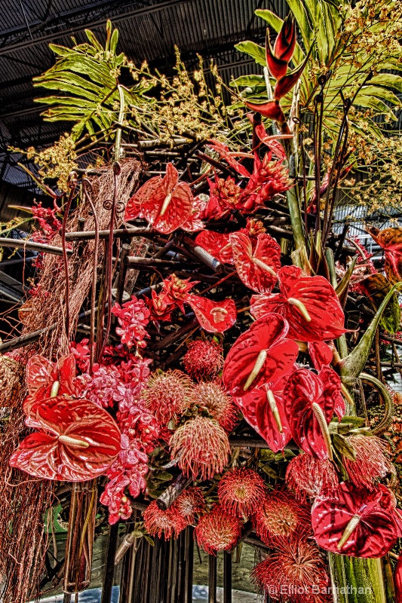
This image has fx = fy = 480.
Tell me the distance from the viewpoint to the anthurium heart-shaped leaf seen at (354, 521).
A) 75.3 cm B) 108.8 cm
A
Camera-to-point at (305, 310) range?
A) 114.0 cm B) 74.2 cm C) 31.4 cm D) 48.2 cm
B
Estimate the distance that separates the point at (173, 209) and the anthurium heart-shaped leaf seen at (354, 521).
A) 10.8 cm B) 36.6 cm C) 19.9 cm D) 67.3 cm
D
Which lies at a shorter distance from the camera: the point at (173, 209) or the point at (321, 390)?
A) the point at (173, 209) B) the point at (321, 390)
B
